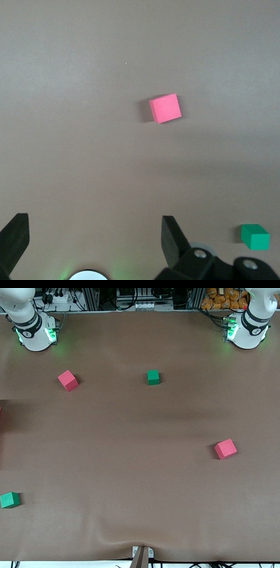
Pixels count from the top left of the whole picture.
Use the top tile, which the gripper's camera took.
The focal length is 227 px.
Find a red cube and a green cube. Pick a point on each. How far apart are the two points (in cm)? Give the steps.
Red cube: pixel (165, 108), depth ≈ 55.1 cm
Green cube: pixel (254, 237), depth ≈ 62.1 cm
Offset in the image plane ≈ 43.7 cm
Depth offset = 62.1 − 55.1 = 7.0 cm
Straight-line distance = √(offset in the image plane² + depth offset²) = √(43.7² + 7.0²) = 44.3 cm
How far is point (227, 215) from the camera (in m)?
0.661
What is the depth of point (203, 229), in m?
0.673
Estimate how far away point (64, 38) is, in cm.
58.4
